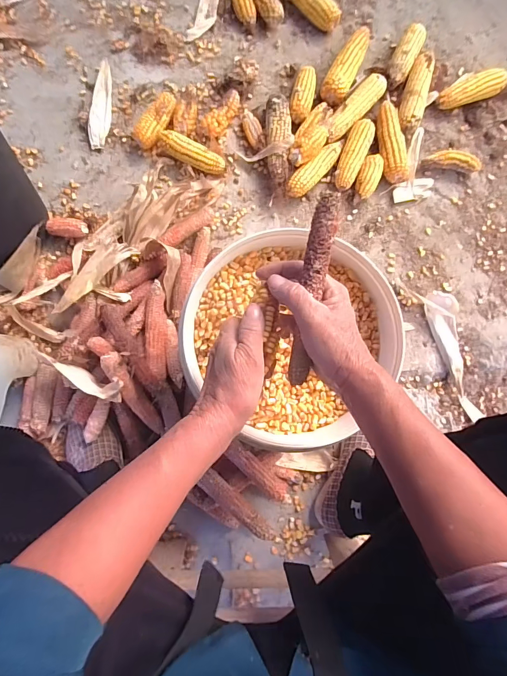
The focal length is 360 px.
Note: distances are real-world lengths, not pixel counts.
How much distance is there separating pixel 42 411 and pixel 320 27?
3.074ft

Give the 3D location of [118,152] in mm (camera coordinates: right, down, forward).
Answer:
(-263, -361, 708)

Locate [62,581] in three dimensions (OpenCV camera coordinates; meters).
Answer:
(-0.113, 0.144, 0.215)

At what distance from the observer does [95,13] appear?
744 mm

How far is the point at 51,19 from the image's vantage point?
2.417 ft

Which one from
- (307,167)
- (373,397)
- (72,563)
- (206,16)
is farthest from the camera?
(206,16)

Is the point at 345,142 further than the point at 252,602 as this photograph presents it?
Yes

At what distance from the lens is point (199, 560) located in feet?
2.05

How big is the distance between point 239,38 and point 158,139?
30.9cm

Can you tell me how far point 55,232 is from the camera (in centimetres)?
64.8

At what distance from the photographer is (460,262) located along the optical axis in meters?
0.72

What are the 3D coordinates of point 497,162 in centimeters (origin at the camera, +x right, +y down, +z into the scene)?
(51.2, -36.8, 76.1)

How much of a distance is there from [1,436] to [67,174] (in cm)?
59.5

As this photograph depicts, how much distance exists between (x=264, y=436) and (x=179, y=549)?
287 mm

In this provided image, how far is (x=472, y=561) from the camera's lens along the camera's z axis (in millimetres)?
243

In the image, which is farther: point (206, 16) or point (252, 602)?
point (206, 16)

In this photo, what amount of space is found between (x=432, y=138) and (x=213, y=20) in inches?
20.74

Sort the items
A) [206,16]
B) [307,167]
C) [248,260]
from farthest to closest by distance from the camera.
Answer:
[206,16] → [307,167] → [248,260]

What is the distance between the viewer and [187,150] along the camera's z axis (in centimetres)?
67.8

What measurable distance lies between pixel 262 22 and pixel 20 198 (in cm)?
62.2

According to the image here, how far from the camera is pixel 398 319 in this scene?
429 mm

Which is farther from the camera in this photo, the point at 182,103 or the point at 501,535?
the point at 182,103

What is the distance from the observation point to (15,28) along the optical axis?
28.57 inches
